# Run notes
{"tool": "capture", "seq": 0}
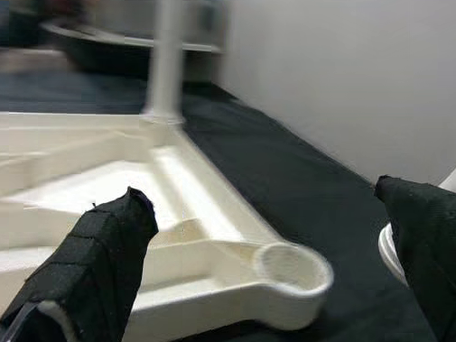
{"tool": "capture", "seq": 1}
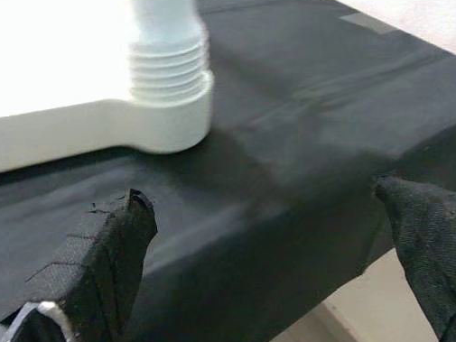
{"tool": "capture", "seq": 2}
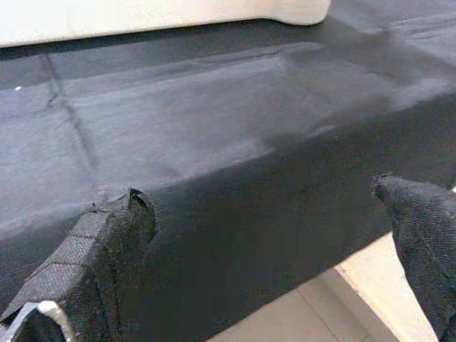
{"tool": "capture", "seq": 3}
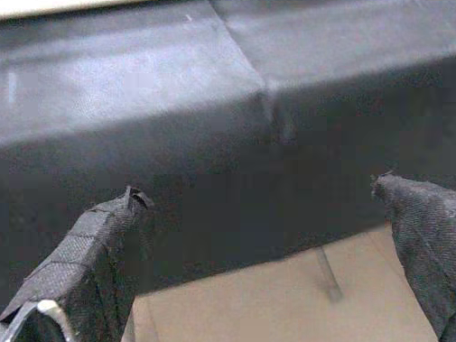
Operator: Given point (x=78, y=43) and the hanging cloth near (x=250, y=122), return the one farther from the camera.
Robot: Point (x=78, y=43)
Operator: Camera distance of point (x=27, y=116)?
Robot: 15.7 cm
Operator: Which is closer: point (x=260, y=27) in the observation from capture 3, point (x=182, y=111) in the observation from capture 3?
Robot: Point (x=182, y=111) in the observation from capture 3
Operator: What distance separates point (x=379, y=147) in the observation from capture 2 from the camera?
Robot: 21.0 cm
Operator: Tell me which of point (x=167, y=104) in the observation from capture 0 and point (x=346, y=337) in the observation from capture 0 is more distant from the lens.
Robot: Point (x=167, y=104) in the observation from capture 0
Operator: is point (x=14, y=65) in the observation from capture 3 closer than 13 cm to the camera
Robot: Nope
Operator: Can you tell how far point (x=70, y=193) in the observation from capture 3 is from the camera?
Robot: 15.9 cm
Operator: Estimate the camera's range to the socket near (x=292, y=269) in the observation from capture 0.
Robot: 28.9 cm
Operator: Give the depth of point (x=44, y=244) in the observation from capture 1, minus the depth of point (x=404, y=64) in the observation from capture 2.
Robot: -7.0 cm
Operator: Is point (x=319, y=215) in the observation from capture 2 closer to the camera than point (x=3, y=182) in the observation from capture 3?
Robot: Nope
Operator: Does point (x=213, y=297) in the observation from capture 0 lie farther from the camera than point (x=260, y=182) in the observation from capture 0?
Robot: Nope
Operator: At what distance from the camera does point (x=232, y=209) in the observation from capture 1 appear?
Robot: 19.6 cm
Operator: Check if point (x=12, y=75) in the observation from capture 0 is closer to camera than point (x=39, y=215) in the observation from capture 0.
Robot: Nope
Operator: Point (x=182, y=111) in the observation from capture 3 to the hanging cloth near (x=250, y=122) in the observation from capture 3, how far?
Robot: 3.1 cm
